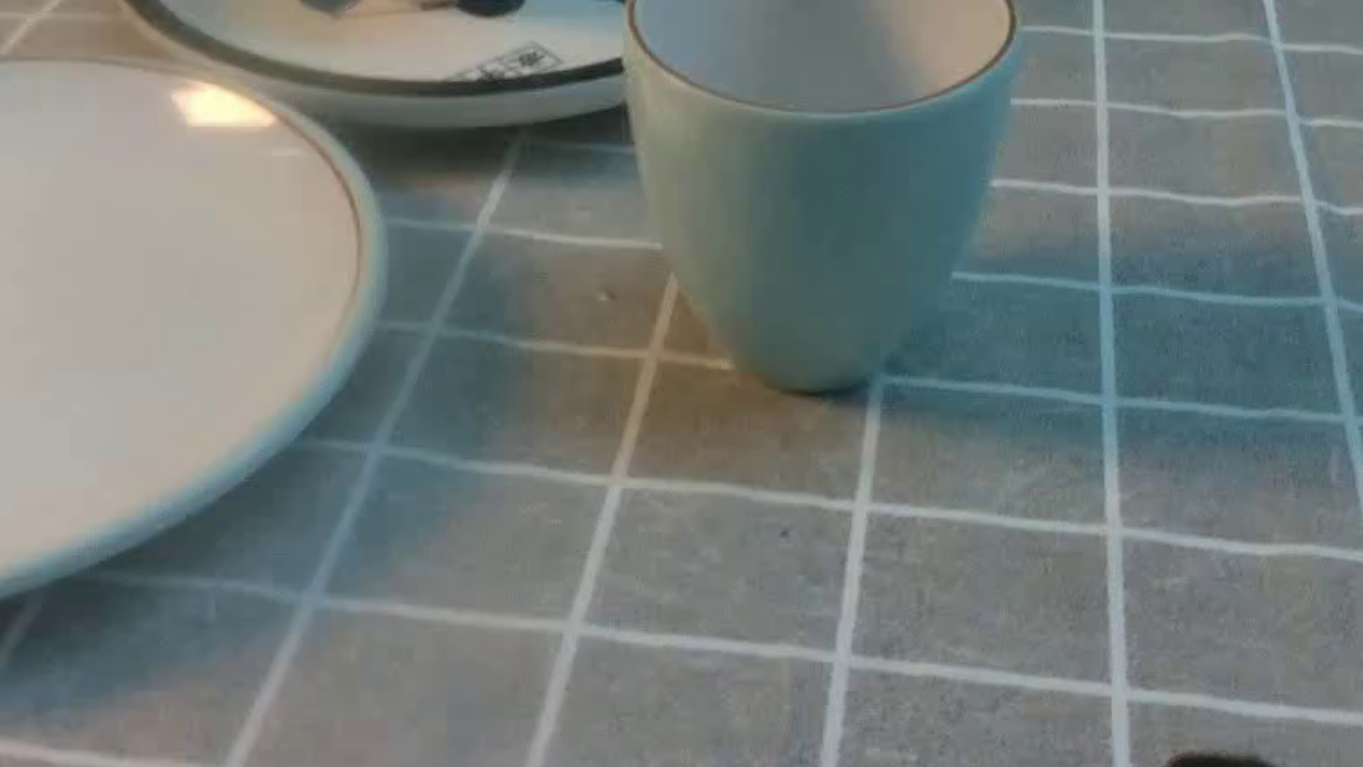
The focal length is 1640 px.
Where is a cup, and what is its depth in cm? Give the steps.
Location: (825, 38)
Opposite edges: (639, 158), (995, 158)
Apparent size = 995 − 639 = 356 px
True size ≈ 6.8 cm
Distance = focal length × true size ÷ apparent size = 1640 × 6.8 ÷ 356 = 31.3 cm
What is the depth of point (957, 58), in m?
0.33
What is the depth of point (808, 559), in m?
0.31
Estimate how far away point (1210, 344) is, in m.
0.36
